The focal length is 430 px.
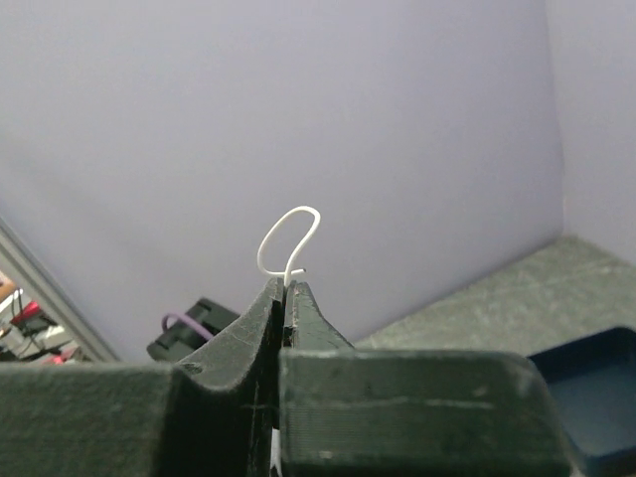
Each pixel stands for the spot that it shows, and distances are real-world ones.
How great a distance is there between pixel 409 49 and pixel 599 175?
0.45 m

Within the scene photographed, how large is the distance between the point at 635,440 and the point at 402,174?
21.63 inches

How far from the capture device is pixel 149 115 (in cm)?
68.3

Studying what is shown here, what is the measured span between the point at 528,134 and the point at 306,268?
1.742 feet

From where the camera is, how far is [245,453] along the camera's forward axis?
61 mm

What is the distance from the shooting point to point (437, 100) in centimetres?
80.8

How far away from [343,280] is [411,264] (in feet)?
0.52

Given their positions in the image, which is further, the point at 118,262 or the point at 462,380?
the point at 118,262

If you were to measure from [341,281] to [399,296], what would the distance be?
0.15 metres

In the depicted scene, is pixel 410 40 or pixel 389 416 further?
pixel 410 40

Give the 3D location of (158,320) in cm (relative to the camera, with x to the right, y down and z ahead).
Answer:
(-31.2, 16.0, 83.2)

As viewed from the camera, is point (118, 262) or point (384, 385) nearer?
point (384, 385)

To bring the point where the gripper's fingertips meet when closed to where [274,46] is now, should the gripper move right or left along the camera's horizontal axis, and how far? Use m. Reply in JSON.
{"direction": "left", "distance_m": 0.061}

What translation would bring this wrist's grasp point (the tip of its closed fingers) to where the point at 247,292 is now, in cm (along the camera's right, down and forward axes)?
(-13.1, 9.0, 71.2)

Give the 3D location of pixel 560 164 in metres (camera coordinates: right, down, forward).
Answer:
(0.527, -0.161, 0.944)

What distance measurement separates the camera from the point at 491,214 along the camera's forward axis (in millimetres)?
946

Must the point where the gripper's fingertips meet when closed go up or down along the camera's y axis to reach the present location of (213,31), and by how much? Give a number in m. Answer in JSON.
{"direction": "up", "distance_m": 0.340}

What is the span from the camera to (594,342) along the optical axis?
0.71 meters

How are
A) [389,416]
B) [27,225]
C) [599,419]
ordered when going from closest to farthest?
[389,416] → [599,419] → [27,225]

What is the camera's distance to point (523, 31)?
2.623ft

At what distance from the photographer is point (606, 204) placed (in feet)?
2.85

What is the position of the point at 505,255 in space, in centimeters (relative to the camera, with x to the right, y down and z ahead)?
(43.1, 4.0, 100.3)

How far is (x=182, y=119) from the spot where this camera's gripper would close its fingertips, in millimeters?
628

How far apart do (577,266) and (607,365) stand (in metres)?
0.26

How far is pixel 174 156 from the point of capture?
0.72 meters

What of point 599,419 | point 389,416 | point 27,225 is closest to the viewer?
point 389,416

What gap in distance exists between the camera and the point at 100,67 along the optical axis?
63.9 centimetres
